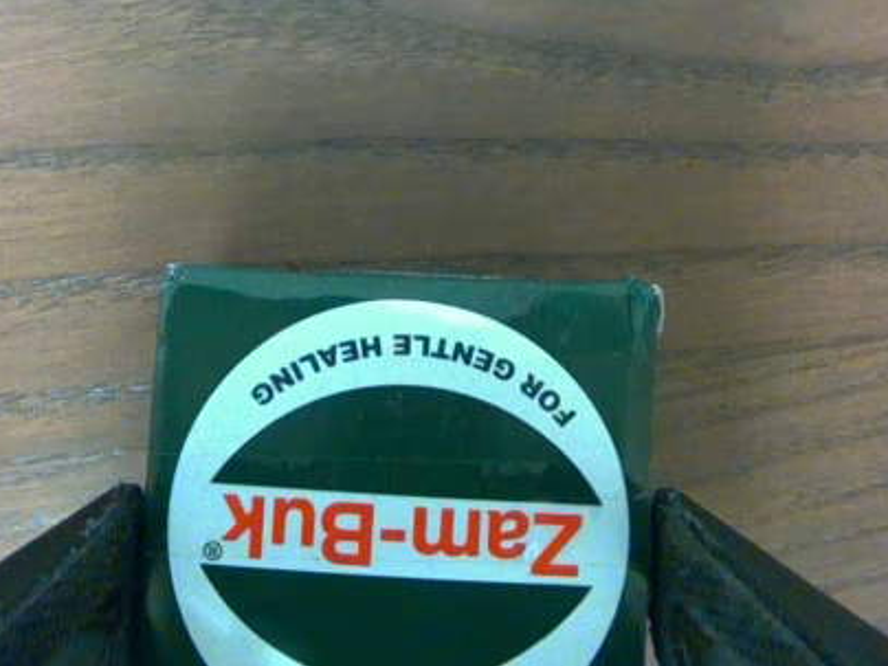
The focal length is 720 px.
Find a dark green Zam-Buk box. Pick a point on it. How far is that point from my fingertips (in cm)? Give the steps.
Where the fingertips would meet: pixel (394, 547), depth ~ 9.5 cm
Dark green Zam-Buk box: pixel (398, 445), depth ~ 8.5 cm
Forward = object depth - fingertip depth = 8.5 - 9.5 = -1.0 cm
Right of the fingertips ~ 0.1 cm
Down from the fingertips ~ -1.6 cm
Straight-line distance = sqrt(forward**2 + right**2 + down**2) = sqrt((-1.0)**2 + 0.1**2 + (-1.6)**2) = 1.9 cm
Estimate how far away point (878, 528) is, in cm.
11.1
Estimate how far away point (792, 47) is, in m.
0.113
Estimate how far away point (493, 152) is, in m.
0.112
